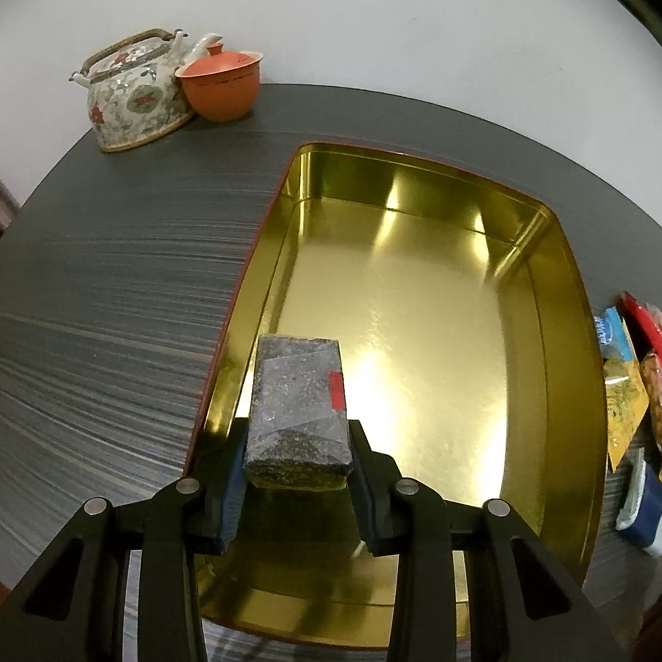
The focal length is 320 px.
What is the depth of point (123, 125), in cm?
22.9
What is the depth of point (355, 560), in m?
0.116
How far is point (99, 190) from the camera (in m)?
0.231
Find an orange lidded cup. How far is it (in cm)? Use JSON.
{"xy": [221, 84], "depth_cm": 21.1}
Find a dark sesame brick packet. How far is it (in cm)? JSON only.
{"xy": [298, 408], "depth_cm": 10.4}
